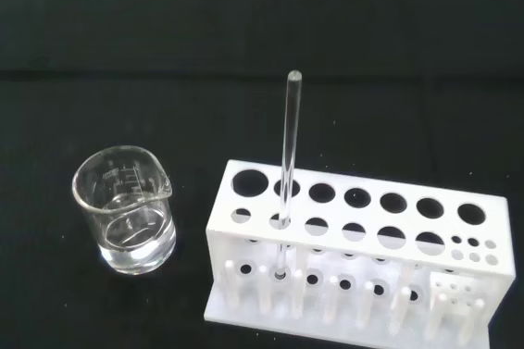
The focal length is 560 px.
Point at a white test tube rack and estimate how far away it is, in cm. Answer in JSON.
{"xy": [405, 269], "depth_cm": 41.8}
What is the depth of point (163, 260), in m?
0.499
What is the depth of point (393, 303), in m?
0.462
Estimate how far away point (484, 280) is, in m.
0.413
